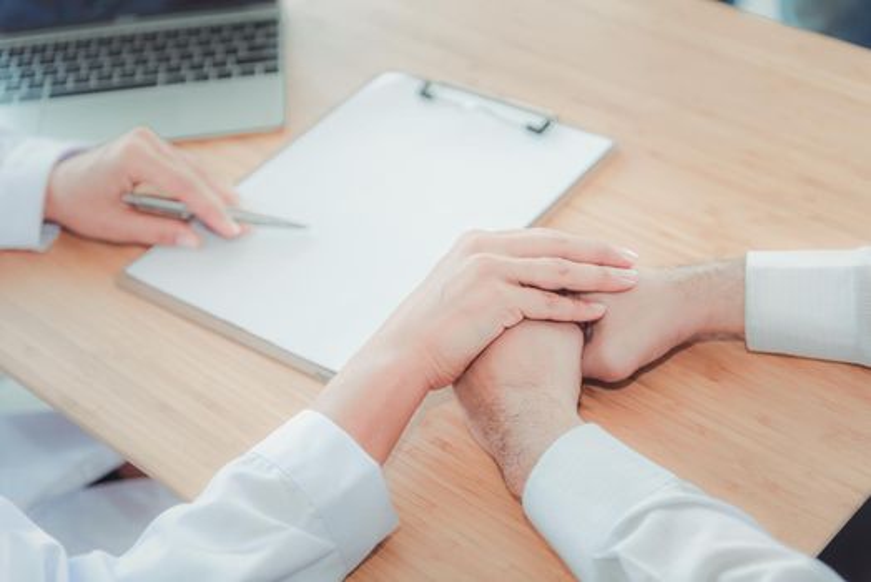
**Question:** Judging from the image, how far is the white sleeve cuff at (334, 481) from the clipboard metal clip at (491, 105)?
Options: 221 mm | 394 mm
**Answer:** 394 mm

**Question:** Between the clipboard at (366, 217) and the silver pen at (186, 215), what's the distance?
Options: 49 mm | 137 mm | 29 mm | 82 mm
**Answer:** 137 mm

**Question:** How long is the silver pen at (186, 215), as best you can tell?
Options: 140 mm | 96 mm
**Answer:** 140 mm

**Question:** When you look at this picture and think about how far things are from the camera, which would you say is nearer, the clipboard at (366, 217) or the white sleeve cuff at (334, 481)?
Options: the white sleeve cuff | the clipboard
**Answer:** the white sleeve cuff

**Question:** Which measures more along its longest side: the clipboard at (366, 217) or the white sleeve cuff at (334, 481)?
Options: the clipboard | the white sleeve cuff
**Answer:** the clipboard

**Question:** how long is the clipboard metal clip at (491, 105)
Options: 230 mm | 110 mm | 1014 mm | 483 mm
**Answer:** 110 mm

